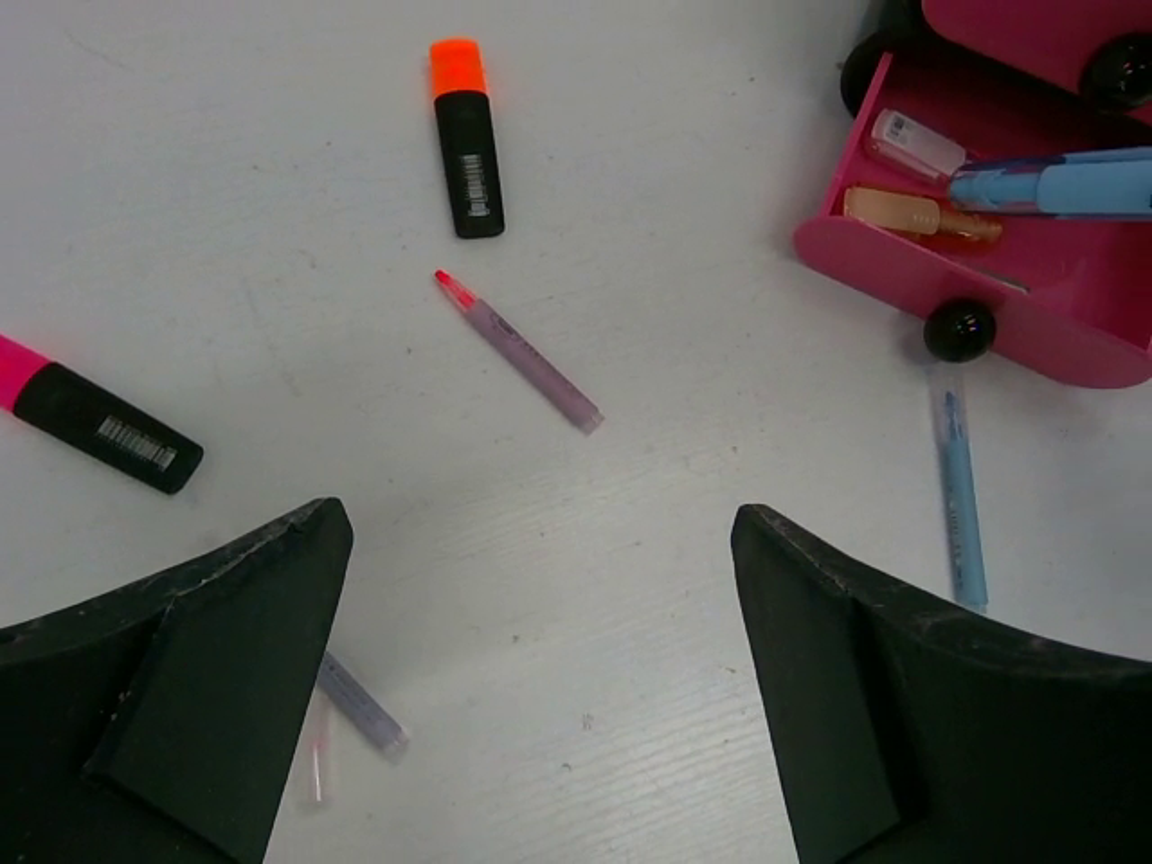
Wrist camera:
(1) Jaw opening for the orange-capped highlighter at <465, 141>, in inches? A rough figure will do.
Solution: 1in
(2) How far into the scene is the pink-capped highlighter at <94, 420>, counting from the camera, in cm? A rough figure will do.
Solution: 29cm
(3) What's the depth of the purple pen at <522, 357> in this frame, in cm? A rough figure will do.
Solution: 33cm
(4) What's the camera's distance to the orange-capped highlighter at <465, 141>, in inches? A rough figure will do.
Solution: 13in
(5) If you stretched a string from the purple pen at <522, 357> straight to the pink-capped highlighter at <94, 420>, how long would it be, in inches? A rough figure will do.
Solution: 7in
